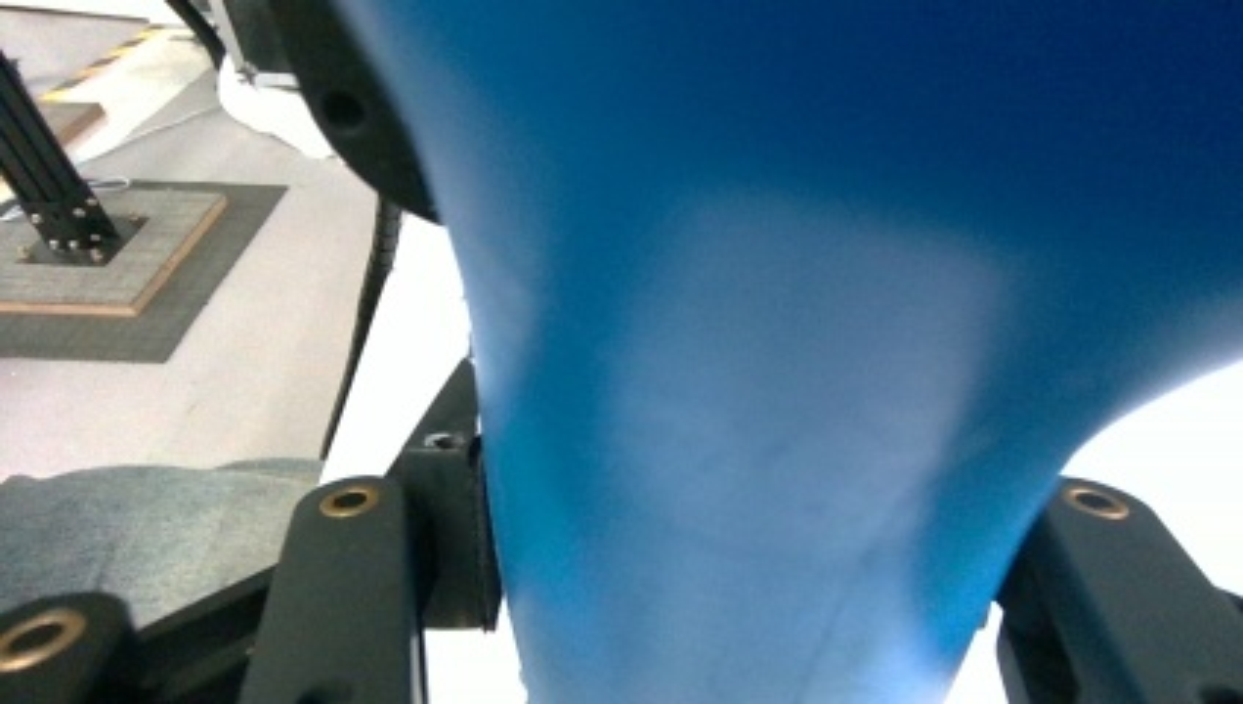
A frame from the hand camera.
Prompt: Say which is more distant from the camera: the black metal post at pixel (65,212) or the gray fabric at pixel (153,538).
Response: the black metal post

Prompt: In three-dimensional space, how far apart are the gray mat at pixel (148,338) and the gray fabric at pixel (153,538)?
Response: 1103 millimetres

